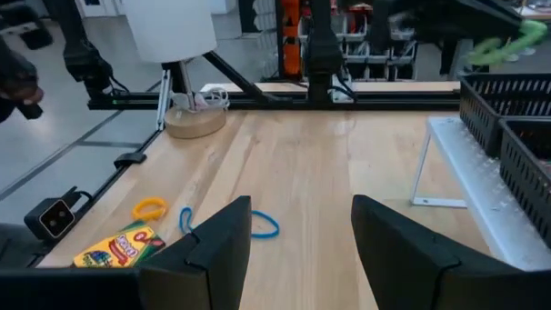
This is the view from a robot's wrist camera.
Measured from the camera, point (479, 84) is 34.8 cm away.
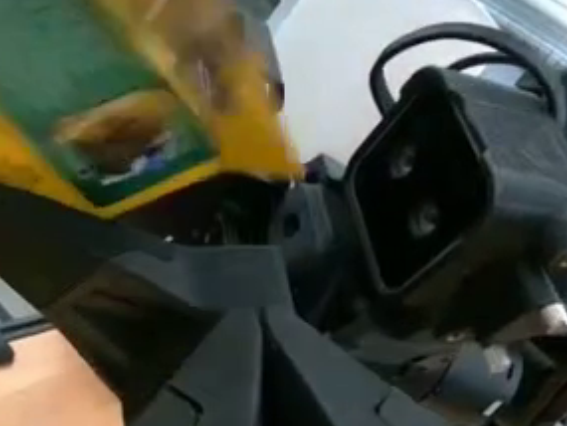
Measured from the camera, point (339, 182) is 19.6 cm away.
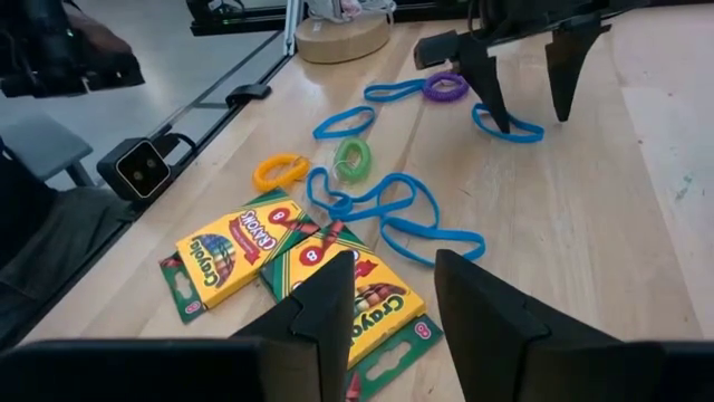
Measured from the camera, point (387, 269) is 24.1 cm away.
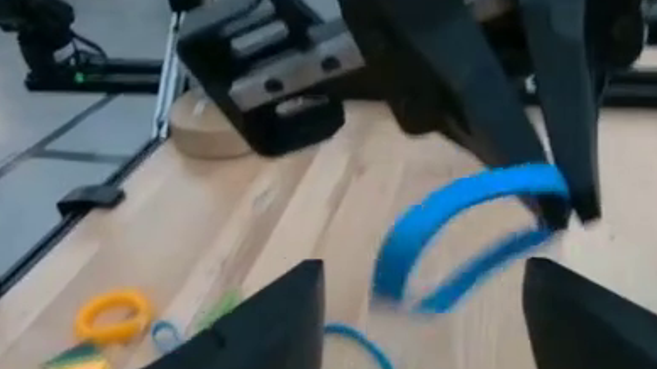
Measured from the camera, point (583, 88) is 11.2 cm away.
